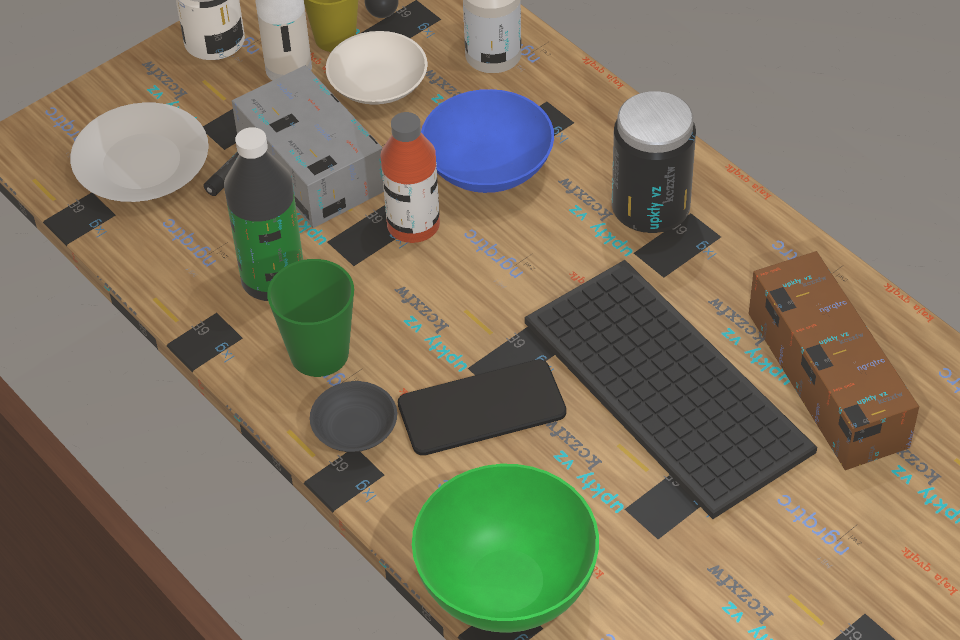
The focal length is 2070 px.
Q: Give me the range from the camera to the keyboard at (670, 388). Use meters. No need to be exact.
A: 2.0
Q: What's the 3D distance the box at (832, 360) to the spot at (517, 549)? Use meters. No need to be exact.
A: 0.4
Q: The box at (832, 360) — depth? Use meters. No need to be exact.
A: 2.0
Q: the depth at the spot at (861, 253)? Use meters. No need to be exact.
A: 3.0
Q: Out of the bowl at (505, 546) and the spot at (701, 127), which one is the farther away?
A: spot at (701, 127)
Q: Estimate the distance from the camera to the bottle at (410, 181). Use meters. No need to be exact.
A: 2.1
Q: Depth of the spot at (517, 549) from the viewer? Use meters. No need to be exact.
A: 1.9
